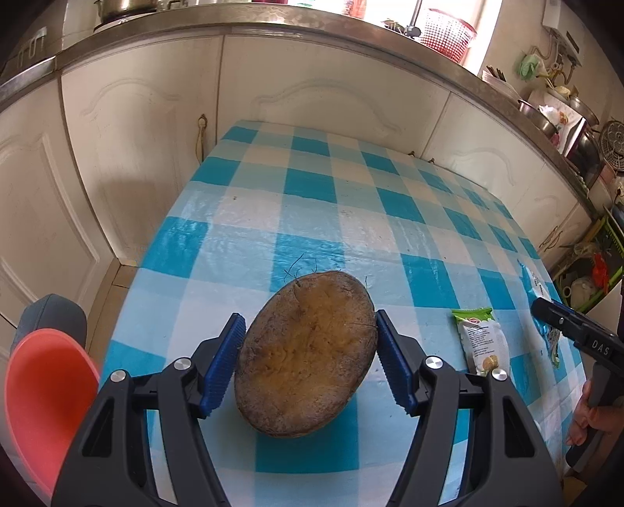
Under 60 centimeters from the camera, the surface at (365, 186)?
yes
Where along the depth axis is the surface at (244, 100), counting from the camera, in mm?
329 millimeters
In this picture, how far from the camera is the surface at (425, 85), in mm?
300 millimeters
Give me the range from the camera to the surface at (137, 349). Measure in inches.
4.1 inches
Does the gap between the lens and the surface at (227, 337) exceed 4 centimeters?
yes
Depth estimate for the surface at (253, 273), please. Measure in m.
0.160 meters
